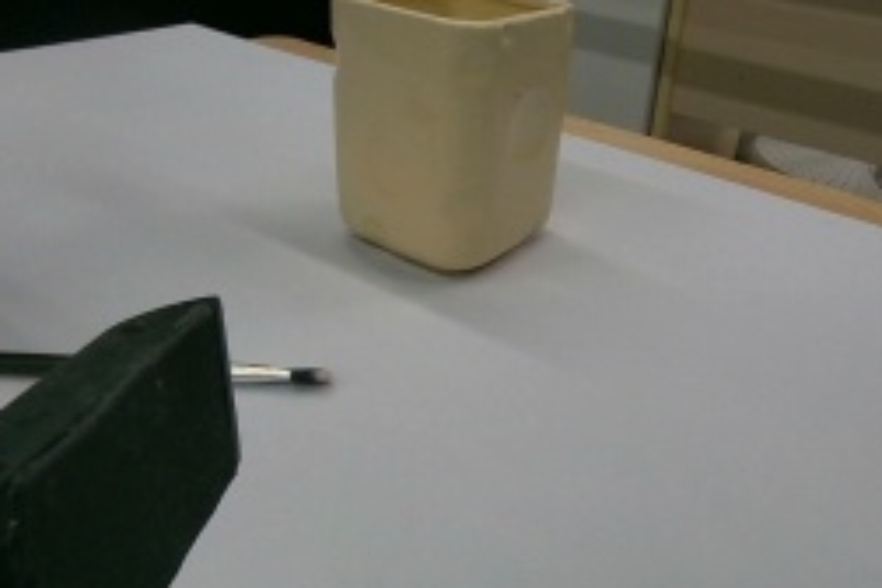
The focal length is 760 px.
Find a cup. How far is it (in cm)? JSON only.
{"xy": [449, 120], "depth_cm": 29.2}
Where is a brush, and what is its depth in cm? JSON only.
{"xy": [15, 362], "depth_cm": 25.5}
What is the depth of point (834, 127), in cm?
143.5
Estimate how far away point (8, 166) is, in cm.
39.8
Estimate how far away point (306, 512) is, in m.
0.213
